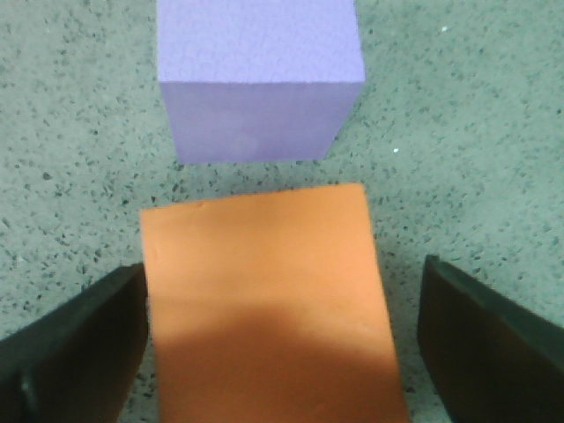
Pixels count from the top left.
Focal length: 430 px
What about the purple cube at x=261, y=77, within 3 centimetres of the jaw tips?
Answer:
No
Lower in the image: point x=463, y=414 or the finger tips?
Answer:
Point x=463, y=414
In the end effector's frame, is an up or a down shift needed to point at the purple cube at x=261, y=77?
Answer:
Up
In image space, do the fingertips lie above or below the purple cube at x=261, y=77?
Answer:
Below
